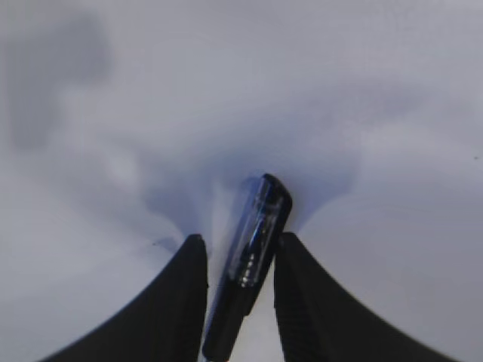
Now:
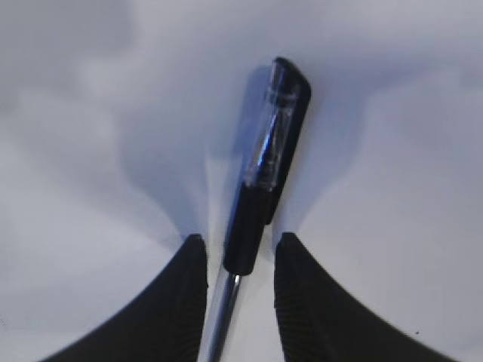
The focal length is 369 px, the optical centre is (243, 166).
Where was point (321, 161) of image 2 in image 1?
hidden
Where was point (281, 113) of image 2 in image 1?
[265, 219]
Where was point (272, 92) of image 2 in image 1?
[259, 201]
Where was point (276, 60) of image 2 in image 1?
[264, 176]
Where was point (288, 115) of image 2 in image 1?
[272, 221]
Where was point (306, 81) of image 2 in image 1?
[288, 195]
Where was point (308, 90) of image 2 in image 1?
[289, 202]
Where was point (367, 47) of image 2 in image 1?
[338, 171]
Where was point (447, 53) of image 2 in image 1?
[403, 180]
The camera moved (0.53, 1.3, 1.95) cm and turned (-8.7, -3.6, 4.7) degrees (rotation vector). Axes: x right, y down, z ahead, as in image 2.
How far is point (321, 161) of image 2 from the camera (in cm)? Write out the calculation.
Same point in image 1: hidden, so can't triangulate
Estimated depth ~ 11.7 cm
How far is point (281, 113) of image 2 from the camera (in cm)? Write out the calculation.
Same point in image 1: (265, 219)
Lens distortion: small
Without the rotation = (265, 219) rotated by (8.7, 3.6, -4.7) degrees = (290, 160)
Disparity in y = 160 - 113 = 47 px
Pixels from centre = 160 - 166 = -6 px
Depth = (focal length * move down - pixels from centre * move ahead) / disparity = (369 * 1.3 - (-6) * 1.95) / 47 = (479.7 - (-11.7)) / 47 = 491.4 / 47 = 10.5 cm
